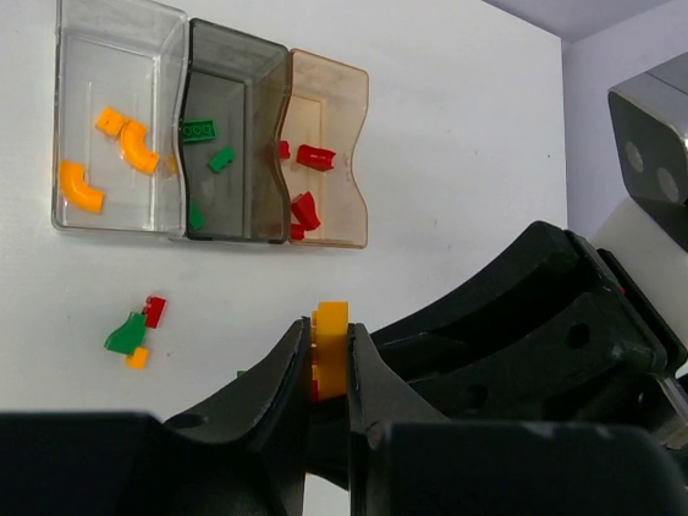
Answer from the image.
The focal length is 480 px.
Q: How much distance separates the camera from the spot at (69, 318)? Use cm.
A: 34.9 centimetres.
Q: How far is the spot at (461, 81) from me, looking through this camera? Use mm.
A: I'd say 605 millimetres.
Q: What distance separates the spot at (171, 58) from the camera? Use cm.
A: The camera is 38.6 centimetres from the spot at (171, 58).
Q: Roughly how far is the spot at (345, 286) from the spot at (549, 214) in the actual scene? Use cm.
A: It's about 38.3 centimetres.
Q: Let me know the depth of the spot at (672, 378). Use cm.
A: Its depth is about 12.1 centimetres.
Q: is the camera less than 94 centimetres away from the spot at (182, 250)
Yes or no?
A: Yes
